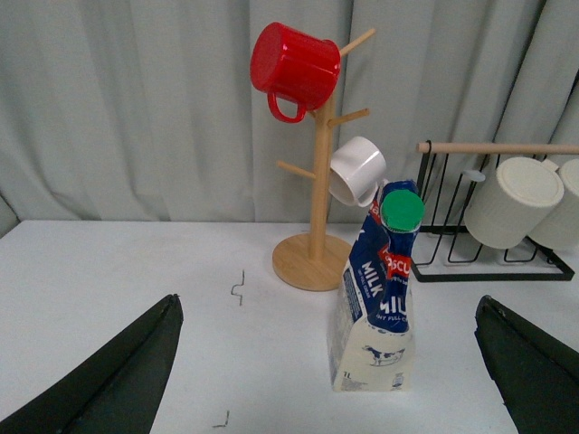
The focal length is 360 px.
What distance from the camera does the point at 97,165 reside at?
0.540 meters

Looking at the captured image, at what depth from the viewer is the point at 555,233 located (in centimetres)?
45.6

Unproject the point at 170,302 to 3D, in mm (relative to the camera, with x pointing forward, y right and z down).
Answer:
(93, -31, 21)

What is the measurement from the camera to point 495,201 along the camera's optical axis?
1.408 ft

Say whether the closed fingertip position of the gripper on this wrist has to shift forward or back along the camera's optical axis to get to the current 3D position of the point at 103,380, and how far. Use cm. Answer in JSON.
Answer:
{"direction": "back", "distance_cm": 3.5}

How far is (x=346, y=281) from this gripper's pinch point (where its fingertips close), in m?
0.257

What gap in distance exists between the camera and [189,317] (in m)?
0.440

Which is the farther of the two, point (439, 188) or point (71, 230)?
point (71, 230)

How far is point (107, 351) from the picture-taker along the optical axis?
75mm

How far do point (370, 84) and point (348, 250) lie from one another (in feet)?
0.767

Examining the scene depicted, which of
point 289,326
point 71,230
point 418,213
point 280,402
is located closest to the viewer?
point 418,213

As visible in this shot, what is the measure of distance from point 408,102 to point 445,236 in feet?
0.764

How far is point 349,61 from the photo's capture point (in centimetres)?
45.8

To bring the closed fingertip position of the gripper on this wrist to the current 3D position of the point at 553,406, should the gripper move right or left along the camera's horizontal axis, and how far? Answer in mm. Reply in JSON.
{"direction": "right", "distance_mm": 46}

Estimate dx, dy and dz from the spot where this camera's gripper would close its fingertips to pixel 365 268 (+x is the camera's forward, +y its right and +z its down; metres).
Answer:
(0.235, 0.061, 0.021)

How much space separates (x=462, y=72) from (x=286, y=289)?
1.240 feet

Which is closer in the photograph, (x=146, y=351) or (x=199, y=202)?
(x=146, y=351)

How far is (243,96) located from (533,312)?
0.473m

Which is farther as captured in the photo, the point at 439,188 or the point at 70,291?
the point at 439,188

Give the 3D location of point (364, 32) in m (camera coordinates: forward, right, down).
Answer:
(0.439, 0.091, -0.233)

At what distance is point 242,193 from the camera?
22.95 inches

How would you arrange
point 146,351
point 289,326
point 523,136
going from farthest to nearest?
point 523,136
point 289,326
point 146,351

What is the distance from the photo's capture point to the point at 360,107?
1.620ft

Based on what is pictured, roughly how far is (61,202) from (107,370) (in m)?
0.637

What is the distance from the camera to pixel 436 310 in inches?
18.02

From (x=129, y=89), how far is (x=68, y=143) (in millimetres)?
128

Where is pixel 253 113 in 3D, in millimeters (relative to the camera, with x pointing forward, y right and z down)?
(490, -49, -148)
